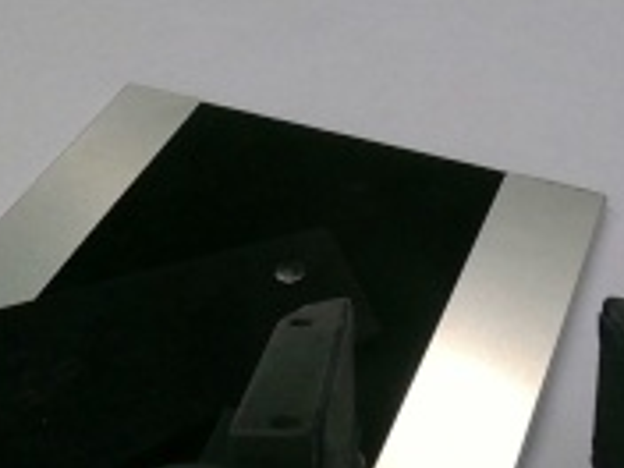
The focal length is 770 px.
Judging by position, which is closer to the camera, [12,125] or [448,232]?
[448,232]

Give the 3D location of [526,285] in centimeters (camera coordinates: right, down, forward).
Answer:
(5.6, 1.3, 19.5)

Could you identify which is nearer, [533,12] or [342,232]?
[342,232]

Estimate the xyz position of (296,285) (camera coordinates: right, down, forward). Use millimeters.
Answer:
(-3, 13, 193)

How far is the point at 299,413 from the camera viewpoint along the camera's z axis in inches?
2.95

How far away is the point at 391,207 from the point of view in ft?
0.71

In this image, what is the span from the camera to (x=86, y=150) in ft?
0.82

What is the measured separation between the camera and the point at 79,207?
0.23 m

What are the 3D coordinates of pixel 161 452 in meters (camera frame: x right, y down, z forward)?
(-0.032, 0.047, 0.168)

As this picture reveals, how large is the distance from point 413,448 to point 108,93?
0.17m

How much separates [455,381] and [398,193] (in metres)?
0.06

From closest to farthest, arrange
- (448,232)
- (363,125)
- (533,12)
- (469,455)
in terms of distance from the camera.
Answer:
(469,455), (448,232), (363,125), (533,12)

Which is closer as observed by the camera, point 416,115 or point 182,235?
point 182,235

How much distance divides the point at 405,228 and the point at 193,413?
0.08 metres

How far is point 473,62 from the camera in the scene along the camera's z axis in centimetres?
26.2

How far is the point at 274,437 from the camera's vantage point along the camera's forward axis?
0.07m

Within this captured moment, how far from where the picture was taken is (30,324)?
19.6 cm

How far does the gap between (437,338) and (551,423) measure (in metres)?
0.03

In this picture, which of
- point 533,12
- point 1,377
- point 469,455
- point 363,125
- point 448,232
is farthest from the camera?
point 533,12

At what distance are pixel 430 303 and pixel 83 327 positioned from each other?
85mm

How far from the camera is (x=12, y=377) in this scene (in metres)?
0.19

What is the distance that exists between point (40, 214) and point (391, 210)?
0.330 ft

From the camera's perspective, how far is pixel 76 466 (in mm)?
169
